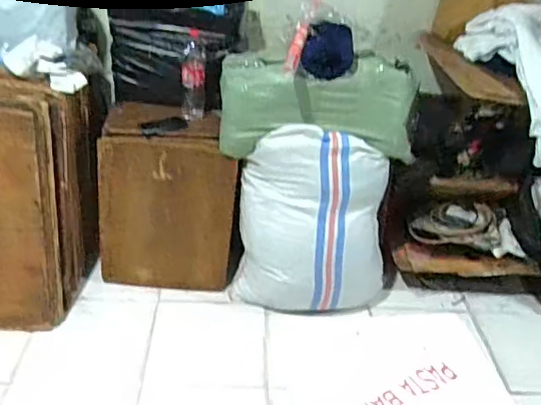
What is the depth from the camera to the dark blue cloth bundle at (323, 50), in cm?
183.9
